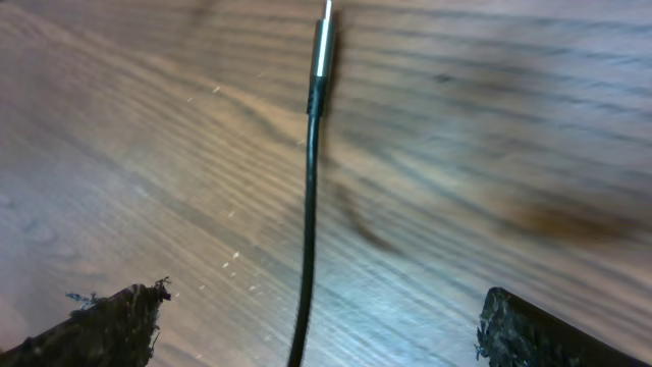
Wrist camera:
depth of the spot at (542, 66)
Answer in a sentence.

Its depth is about 0.11 m.

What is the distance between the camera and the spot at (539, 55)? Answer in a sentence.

Its depth is about 0.11 m.

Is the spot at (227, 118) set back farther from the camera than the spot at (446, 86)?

yep

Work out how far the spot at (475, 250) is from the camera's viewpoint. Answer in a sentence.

I'd estimate 0.13 m.

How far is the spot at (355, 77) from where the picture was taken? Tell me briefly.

Approximately 0.14 m.

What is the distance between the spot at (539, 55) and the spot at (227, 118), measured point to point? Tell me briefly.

Estimated: 0.13 m.

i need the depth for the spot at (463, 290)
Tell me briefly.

Around 0.13 m.

